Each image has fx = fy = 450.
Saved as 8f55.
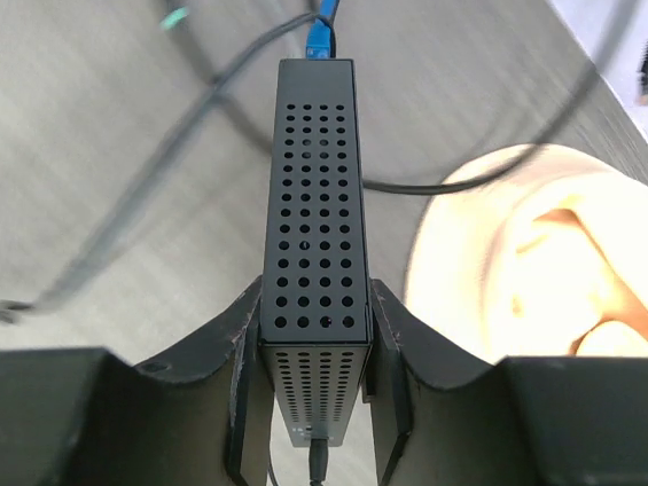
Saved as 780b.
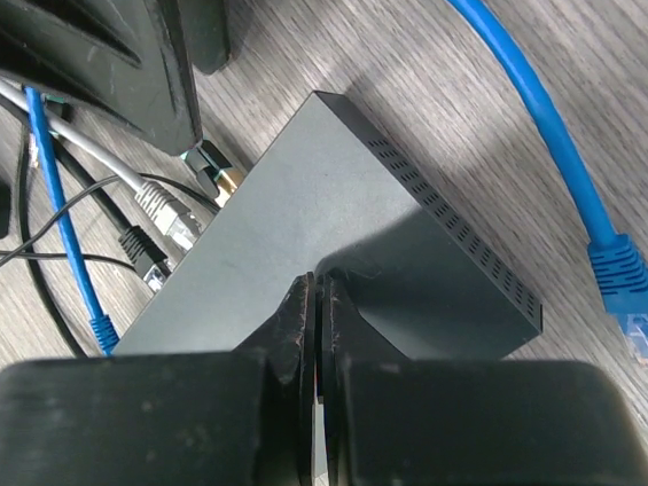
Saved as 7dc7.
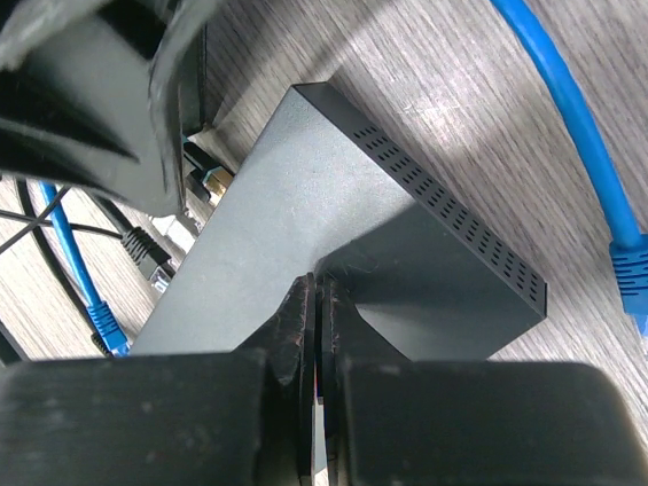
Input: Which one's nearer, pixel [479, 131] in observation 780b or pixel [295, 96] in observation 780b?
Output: pixel [479, 131] in observation 780b
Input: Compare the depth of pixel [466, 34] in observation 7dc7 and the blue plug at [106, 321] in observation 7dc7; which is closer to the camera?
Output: pixel [466, 34] in observation 7dc7
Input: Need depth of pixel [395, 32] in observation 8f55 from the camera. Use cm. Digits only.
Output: 32.5
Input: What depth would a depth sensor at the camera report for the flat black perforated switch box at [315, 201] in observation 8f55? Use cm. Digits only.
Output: 11.8
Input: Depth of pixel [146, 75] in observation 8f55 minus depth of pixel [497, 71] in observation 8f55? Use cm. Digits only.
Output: -6.5
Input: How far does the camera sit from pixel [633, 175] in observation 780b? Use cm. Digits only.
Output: 12.7
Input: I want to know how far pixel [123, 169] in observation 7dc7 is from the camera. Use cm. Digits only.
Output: 12.5
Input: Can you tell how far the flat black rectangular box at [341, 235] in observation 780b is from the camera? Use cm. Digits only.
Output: 14.5
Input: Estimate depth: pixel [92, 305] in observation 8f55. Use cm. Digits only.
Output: 27.5
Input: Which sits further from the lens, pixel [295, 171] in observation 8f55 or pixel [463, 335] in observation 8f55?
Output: pixel [463, 335] in observation 8f55
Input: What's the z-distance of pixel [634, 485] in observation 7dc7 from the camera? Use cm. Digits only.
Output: 2.9
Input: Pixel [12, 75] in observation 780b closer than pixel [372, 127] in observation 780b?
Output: yep
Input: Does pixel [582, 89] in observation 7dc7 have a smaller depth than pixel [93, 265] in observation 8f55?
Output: yep
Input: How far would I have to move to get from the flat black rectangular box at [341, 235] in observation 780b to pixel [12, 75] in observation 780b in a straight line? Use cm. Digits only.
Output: 9.9
